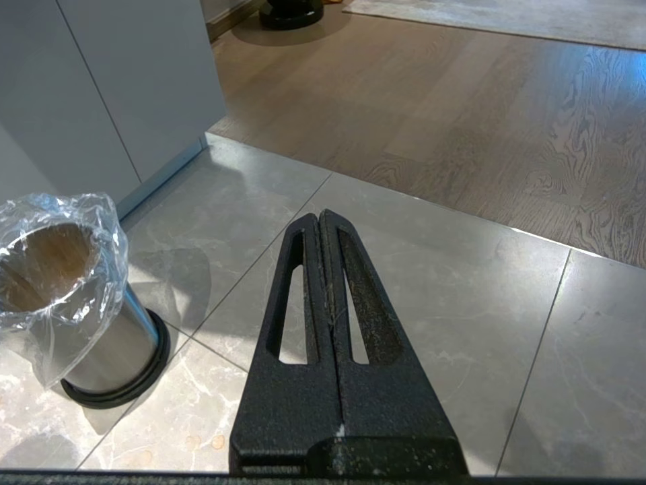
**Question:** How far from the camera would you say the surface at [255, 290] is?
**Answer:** About 94.2cm from the camera.

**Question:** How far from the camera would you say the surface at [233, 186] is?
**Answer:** About 117.0cm from the camera.

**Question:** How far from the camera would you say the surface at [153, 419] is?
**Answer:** About 76.6cm from the camera.

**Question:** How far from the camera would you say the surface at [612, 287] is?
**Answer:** About 89.8cm from the camera.

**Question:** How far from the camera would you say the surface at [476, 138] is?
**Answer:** About 124.4cm from the camera.

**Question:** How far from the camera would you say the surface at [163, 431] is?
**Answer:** About 75.1cm from the camera.

